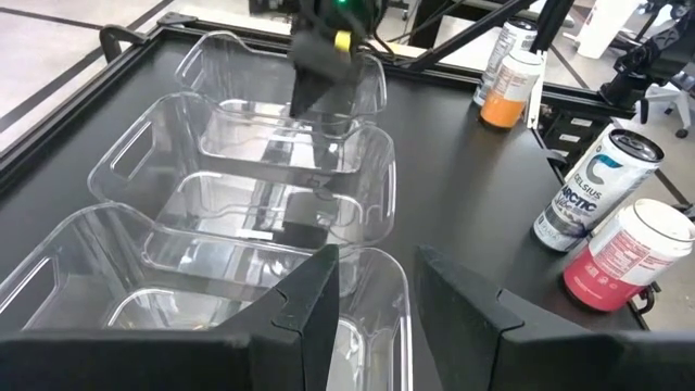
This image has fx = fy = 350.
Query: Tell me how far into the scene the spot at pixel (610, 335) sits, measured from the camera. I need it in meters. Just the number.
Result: 0.040
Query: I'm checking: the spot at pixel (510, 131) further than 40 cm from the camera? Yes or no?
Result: yes
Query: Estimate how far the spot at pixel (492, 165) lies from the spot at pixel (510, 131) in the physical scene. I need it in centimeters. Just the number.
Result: 12.7
